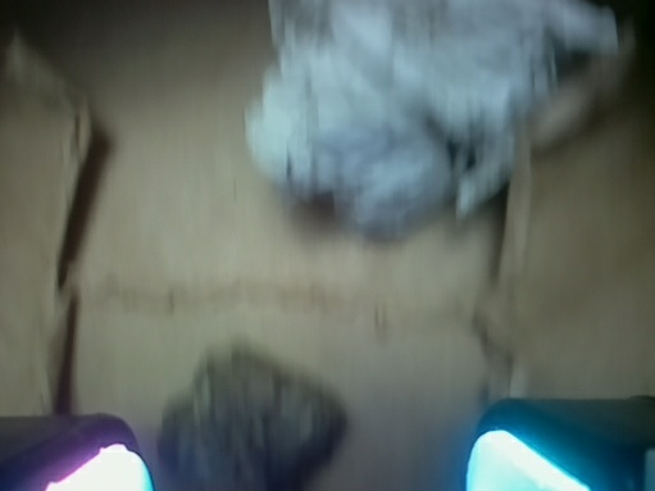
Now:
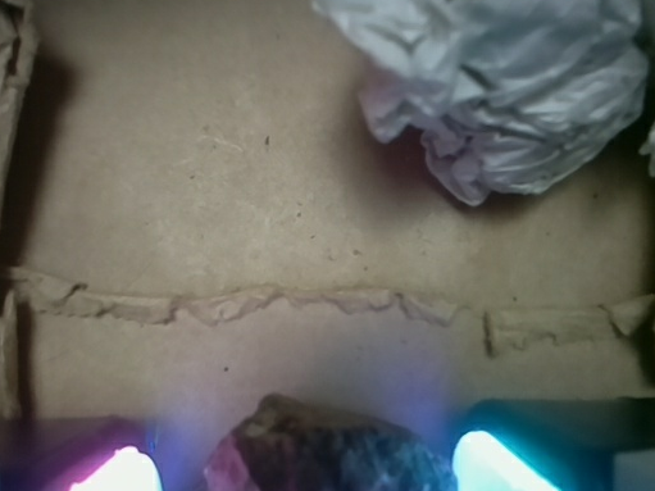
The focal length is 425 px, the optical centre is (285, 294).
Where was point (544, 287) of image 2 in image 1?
[418, 294]
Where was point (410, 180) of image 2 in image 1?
[329, 218]
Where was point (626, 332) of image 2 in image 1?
[476, 328]
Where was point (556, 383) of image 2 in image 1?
[423, 360]
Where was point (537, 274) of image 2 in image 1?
[414, 285]
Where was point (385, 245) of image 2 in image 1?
[310, 262]
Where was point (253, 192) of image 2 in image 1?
[225, 224]
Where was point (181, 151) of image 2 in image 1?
[180, 195]
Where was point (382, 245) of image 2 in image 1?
[308, 262]
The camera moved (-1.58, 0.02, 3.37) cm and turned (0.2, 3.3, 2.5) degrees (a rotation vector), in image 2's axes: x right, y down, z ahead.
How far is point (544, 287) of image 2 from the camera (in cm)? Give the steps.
In image 1: (418, 294)
Lens distortion: too large to triangulate
Depth ≈ 6.5 cm
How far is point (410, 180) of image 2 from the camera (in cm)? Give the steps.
In image 1: (329, 218)
Lens distortion: small
Corrected for the turn = (329, 218) rotated by (-0.2, -3.3, -2.5) degrees = (301, 219)
Shift in x = 301 - 410 = -109 px
Pixels from centre = 301 - 285 = 16 px
Depth = (focal length × move right - pixels from centre × move ahead) / shift = (425 × (-1.58) - 16 × 3.37) / (-109) = (-671.5 - 53.92) / (-109) = -725.42 / (-109) = 6.7 cm
